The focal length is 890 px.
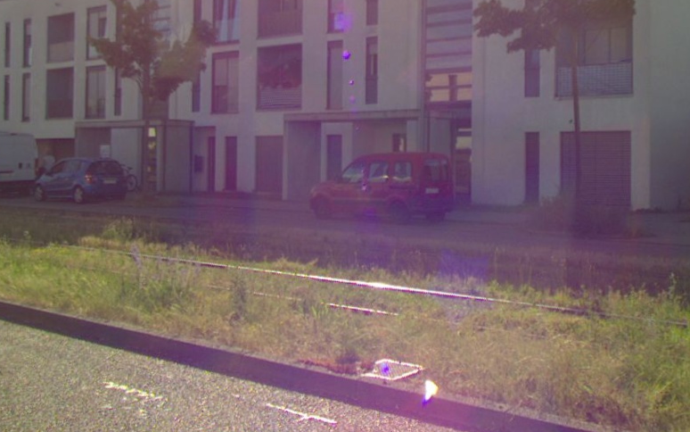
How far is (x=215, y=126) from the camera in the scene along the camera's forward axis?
3713 centimetres

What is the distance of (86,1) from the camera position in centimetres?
4289

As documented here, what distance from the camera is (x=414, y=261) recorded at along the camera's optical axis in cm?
1339

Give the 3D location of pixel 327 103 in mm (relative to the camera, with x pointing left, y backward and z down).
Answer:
(648, -33201, -4112)

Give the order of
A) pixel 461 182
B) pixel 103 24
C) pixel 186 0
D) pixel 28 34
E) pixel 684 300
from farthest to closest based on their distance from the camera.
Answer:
pixel 28 34, pixel 103 24, pixel 186 0, pixel 461 182, pixel 684 300

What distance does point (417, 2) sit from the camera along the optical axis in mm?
30242

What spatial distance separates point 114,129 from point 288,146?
9920 millimetres

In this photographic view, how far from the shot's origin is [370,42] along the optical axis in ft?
104

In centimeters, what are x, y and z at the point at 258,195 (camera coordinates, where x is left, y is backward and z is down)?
(344, -3554, -80)

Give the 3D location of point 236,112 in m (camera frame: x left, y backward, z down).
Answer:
(4.46, -36.41, -4.14)

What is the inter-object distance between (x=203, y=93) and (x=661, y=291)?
29530mm

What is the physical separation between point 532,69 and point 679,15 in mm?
4713

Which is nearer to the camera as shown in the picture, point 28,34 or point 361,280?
point 361,280

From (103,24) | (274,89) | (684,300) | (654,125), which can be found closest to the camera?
(684,300)

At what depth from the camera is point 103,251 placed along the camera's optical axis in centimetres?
1474

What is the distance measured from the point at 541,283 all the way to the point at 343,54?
2269 cm

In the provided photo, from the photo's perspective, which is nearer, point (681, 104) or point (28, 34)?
point (681, 104)

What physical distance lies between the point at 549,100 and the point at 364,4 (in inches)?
325

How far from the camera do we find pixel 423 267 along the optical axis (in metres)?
11.8

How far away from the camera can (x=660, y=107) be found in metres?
25.8

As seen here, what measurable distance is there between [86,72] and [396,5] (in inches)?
741

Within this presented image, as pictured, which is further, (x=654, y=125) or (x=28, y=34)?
(x=28, y=34)

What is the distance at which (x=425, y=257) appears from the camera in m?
13.8
